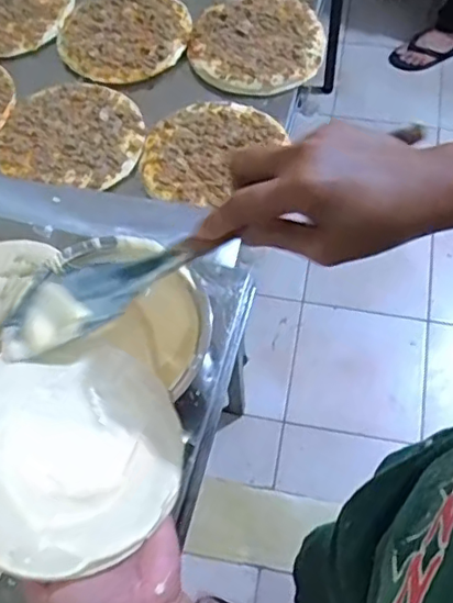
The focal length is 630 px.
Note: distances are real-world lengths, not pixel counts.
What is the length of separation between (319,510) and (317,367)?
0.319 metres

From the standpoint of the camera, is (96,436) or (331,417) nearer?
(96,436)

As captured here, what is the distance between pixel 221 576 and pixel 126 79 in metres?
0.976

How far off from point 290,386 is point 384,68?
1.087 m

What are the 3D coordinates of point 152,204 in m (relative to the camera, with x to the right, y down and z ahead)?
(-0.094, -0.122, 0.799)

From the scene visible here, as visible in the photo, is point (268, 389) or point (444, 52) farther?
point (444, 52)

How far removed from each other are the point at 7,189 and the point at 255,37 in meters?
0.440

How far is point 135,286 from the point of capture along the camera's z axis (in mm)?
416

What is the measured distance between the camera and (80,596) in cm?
38.5

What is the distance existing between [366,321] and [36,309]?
1.210m

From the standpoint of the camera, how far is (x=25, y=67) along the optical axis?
1020 millimetres

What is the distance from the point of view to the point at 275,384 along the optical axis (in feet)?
4.871

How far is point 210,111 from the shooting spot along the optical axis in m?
0.903

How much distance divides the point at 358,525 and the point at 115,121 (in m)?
0.648

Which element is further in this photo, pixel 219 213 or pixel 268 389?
pixel 268 389

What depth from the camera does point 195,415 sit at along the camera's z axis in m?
0.646

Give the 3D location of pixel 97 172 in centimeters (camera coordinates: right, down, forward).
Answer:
(-17.8, -17.8, 87.3)

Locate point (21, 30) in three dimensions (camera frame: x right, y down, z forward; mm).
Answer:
(-333, -441, 1021)

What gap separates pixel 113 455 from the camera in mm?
407

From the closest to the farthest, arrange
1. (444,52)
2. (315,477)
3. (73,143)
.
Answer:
(73,143) → (315,477) → (444,52)

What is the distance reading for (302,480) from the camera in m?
1.417

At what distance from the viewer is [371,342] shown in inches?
60.09

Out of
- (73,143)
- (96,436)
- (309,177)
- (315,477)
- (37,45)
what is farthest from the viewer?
(315,477)
